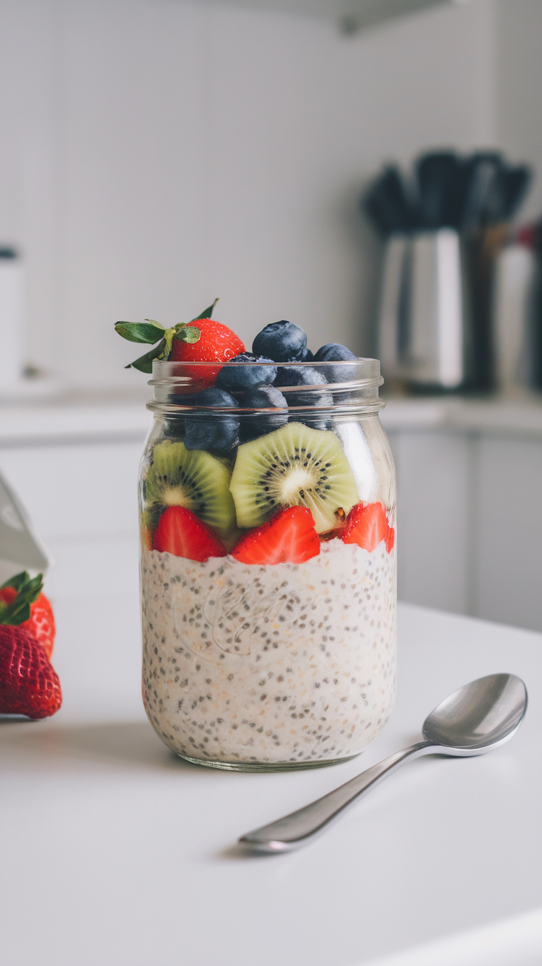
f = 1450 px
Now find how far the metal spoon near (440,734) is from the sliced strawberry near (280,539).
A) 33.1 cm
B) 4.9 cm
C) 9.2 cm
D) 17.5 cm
C) 9.2 cm
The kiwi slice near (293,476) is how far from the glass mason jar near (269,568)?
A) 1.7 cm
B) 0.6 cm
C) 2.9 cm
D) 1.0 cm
C) 2.9 cm
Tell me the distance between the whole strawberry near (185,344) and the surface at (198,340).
0.6 cm
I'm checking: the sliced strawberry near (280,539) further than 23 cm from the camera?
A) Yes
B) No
A) Yes
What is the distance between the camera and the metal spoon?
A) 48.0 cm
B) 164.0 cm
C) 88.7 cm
A) 48.0 cm
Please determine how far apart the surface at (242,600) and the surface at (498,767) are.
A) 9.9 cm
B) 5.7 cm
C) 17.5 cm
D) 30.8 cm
A) 9.9 cm
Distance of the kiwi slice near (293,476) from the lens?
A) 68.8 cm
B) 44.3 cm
B) 44.3 cm
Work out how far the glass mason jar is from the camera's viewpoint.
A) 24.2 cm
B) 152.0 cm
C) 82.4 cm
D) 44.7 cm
D) 44.7 cm
